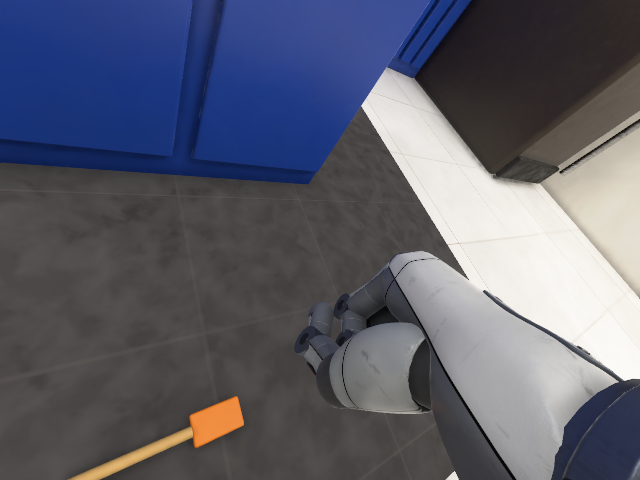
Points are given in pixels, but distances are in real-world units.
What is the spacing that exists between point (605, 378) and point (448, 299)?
0.128 feet

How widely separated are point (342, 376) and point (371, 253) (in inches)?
22.56

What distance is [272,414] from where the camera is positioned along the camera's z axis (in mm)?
388

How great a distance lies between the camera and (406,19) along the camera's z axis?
41.2 centimetres

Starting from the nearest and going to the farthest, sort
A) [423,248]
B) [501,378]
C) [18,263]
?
[501,378] < [18,263] < [423,248]

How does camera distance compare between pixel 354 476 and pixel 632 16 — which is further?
pixel 632 16

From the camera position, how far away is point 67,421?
0.966ft

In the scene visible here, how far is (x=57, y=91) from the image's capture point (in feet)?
1.108

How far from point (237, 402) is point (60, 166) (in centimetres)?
43.9

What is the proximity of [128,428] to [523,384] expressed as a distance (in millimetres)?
401

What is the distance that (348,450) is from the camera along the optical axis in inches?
16.11

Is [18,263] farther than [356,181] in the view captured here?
No

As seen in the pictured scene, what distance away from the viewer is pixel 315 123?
520 millimetres

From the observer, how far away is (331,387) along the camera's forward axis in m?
0.114

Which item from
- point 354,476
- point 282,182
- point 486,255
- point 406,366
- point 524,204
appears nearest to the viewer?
point 406,366

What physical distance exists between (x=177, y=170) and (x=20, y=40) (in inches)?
9.64

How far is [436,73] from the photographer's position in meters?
1.629

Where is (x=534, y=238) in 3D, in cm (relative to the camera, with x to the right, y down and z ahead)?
(95.7, -0.7, 126.1)

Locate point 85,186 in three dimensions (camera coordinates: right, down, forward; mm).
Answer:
(-361, -82, 434)

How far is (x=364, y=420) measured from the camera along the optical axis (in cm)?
44.4

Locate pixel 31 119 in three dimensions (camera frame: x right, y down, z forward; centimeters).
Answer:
(-36.1, -15.1, 35.4)

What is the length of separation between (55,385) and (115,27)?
15.45 inches

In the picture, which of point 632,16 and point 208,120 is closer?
point 208,120
